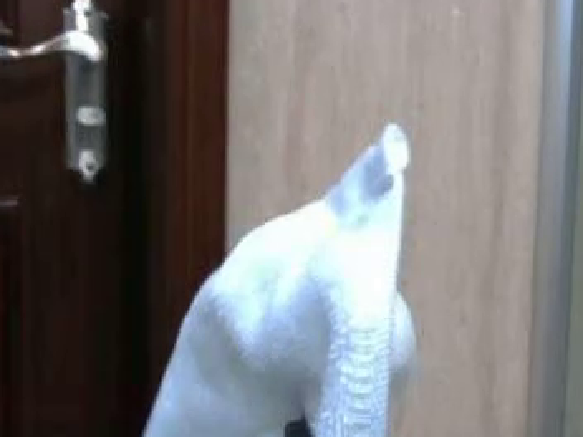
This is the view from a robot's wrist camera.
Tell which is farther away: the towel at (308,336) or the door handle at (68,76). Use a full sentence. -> Between the towel at (308,336) and the door handle at (68,76), the object deeper in the scene is the door handle.
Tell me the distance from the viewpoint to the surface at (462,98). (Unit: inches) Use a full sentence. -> The z-distance from the camera to the surface at (462,98) is 27.8 inches.
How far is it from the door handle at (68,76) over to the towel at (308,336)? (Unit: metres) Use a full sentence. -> Measured point to point, the door handle at (68,76) and the towel at (308,336) are 0.483 metres apart.
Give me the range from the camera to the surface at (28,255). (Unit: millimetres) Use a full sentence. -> The distance between the lens and the surface at (28,255) is 563 millimetres.
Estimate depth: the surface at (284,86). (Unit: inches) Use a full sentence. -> In camera coordinates, the surface at (284,86) has a depth of 23.2 inches.
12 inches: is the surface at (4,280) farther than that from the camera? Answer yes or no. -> yes
